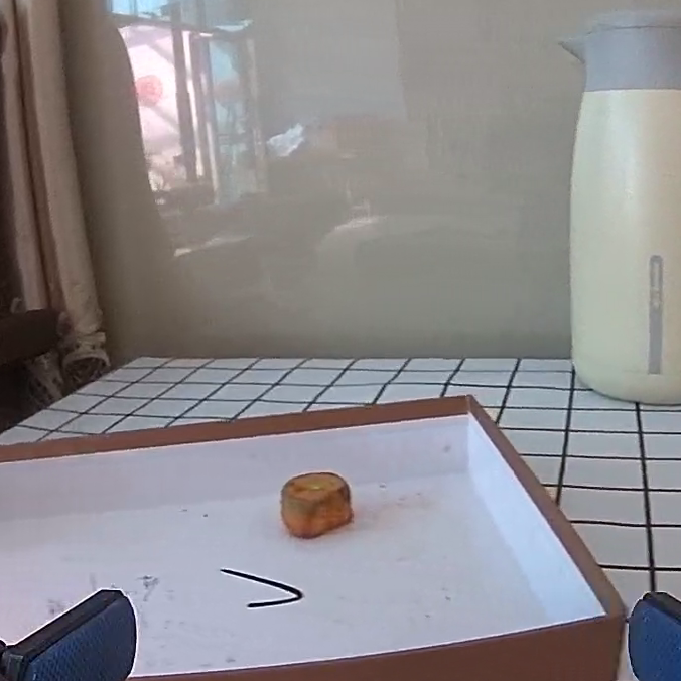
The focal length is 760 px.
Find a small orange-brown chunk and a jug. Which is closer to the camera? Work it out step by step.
Small orange-brown chunk: pixel (314, 505), depth ~ 34.8 cm
Jug: pixel (656, 182), depth ~ 44.1 cm
Depths: 34.8 < 44.1
Closer to the camera: small orange-brown chunk
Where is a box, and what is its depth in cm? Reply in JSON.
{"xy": [331, 669], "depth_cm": 20.3}
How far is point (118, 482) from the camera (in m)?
0.388
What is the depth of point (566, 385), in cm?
53.9
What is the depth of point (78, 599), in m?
0.313
